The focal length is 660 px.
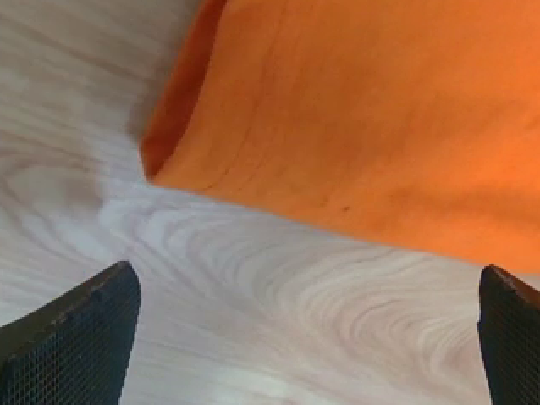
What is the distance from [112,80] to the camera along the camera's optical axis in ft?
0.498

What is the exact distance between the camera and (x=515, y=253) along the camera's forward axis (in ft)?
0.725

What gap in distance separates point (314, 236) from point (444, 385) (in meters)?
0.103

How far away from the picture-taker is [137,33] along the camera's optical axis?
0.487ft

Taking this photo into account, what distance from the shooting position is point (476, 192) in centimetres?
20.1

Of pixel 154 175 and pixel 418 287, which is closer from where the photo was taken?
pixel 154 175

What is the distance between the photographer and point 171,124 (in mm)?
161

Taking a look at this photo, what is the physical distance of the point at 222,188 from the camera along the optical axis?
0.171 meters

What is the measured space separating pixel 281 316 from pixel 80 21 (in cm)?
10.7

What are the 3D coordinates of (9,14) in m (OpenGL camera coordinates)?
(-0.053, 0.039, -0.138)

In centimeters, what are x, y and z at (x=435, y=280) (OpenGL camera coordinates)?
(5.7, -2.7, -22.4)

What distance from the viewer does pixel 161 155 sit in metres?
0.163

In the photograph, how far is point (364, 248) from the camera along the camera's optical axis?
0.672ft

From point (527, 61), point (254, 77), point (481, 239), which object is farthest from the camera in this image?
point (481, 239)

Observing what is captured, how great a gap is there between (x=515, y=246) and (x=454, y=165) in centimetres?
4.6

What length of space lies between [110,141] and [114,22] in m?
0.028

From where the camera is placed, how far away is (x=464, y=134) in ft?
0.620

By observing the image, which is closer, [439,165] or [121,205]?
[121,205]

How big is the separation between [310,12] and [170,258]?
0.075m

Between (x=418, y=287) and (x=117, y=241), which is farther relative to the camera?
(x=418, y=287)

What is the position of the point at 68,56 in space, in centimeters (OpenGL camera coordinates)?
(-4.4, 3.2, -14.6)

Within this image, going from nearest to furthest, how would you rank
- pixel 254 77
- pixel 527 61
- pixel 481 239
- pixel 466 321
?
pixel 254 77 → pixel 527 61 → pixel 481 239 → pixel 466 321
